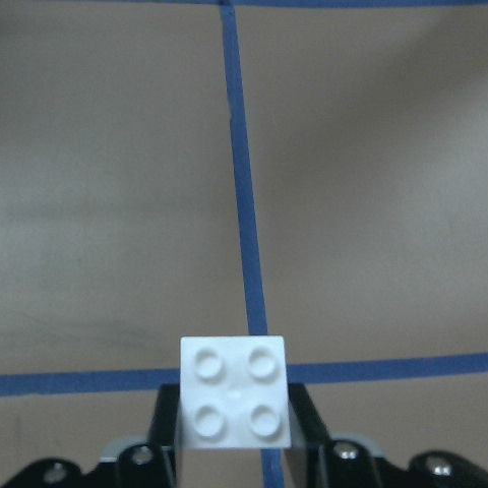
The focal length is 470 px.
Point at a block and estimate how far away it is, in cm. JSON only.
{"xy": [233, 376], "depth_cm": 14.0}
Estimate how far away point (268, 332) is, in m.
0.247
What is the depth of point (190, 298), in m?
0.251
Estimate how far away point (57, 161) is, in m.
0.273
